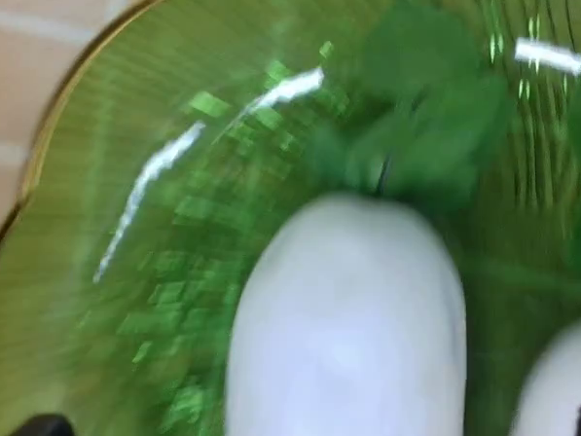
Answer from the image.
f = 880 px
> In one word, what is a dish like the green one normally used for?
Serving
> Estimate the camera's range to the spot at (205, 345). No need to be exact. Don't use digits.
Twenty-three centimetres.
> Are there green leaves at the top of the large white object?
Yes, there are green leaves.
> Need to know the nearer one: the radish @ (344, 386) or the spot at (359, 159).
The radish @ (344, 386).
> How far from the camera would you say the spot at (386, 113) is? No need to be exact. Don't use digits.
Twenty centimetres.
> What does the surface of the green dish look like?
It is shiny and see-through, with ridges and bright reflections.
